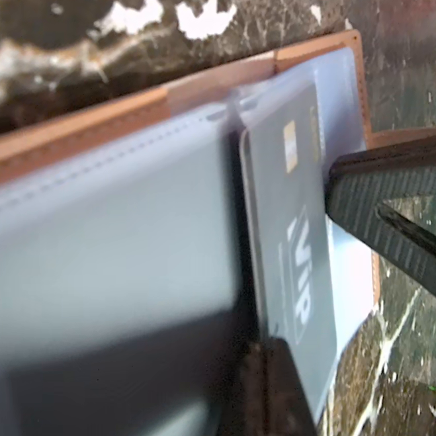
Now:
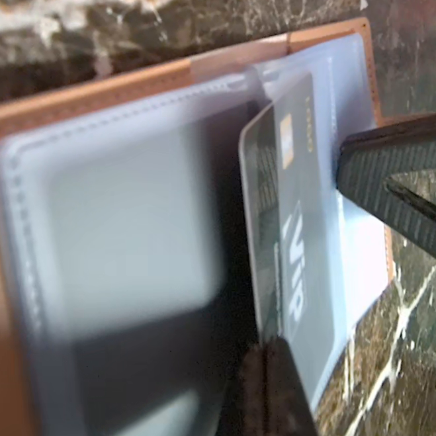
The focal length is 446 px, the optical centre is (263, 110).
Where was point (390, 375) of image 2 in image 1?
[371, 414]
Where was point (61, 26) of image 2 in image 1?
out of view
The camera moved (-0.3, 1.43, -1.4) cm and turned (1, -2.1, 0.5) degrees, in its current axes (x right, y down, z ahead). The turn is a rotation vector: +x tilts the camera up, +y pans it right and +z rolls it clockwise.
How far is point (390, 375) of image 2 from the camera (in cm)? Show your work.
In image 1: (371, 414)
Lens distortion: small, but non-square pixels can throw off triangulation
Estimated depth ≈ 21.3 cm
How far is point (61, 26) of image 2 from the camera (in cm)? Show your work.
In image 1: out of view, so can't triangulate
Estimated depth ≈ 7.5 cm
